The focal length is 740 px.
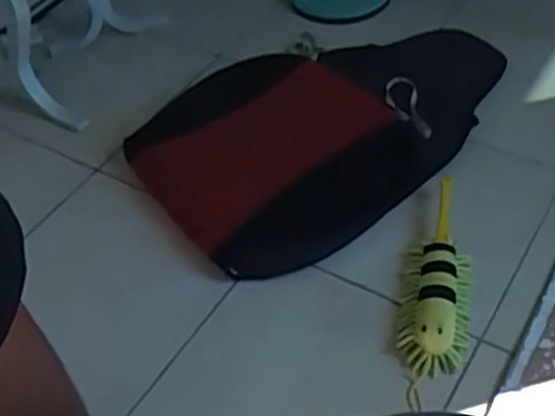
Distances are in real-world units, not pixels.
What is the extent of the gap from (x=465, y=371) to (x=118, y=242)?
0.60 metres

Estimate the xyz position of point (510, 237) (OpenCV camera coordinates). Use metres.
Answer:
(0.398, 0.050, 1.245)

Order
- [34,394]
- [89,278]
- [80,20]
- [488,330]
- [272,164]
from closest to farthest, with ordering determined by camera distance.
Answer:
[34,394]
[488,330]
[89,278]
[272,164]
[80,20]

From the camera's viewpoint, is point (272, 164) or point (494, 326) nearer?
point (494, 326)

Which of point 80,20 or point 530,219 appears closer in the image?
point 530,219

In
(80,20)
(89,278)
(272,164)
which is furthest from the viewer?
(80,20)

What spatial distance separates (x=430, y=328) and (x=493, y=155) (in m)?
0.42

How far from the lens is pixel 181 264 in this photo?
1252 mm

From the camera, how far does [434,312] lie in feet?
3.57

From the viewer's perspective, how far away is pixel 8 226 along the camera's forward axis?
37.4 cm

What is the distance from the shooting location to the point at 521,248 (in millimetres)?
1229

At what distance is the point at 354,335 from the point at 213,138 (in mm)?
533

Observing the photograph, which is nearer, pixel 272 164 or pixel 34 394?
pixel 34 394

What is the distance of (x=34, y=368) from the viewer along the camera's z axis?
0.40 metres

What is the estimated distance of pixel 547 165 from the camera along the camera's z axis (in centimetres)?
132.5

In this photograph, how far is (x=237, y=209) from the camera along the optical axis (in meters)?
1.35

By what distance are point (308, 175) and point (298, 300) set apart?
266 millimetres

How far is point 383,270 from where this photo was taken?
47.49 inches

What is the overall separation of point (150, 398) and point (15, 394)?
2.532 feet

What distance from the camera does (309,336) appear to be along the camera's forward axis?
45.07 inches

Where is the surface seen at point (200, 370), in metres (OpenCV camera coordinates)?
(-0.115, 0.247, 1.147)

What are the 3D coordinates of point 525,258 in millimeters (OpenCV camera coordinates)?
(412, 84, 1207)

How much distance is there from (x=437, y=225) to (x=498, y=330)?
0.22 m
